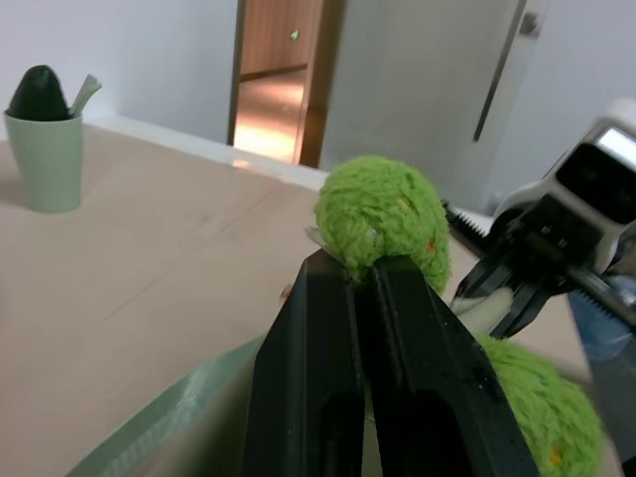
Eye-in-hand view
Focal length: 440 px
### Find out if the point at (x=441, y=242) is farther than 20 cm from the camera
No.

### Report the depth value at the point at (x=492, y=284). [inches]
8.0

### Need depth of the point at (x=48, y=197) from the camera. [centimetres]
46.2

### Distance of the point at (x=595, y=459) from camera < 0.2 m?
Yes.

